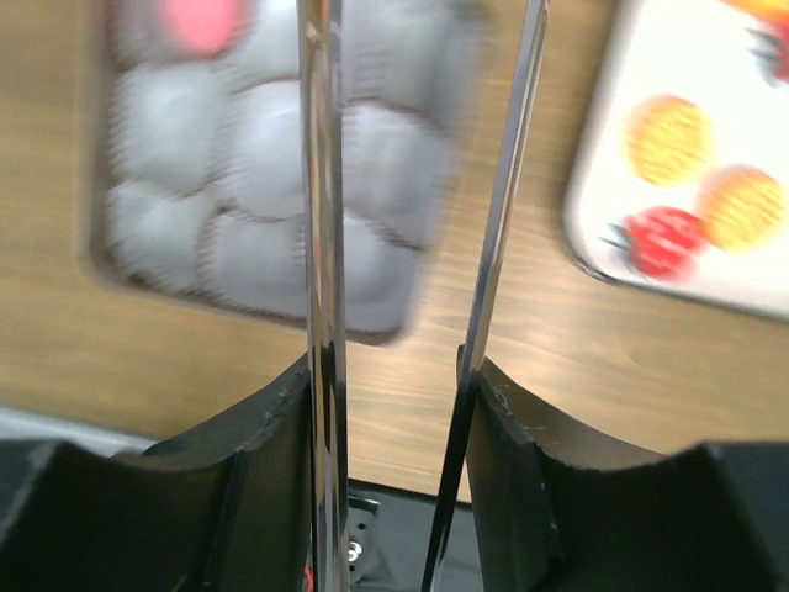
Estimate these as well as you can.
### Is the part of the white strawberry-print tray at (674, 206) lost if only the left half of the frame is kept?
yes

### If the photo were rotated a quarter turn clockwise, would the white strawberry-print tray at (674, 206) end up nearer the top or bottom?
bottom

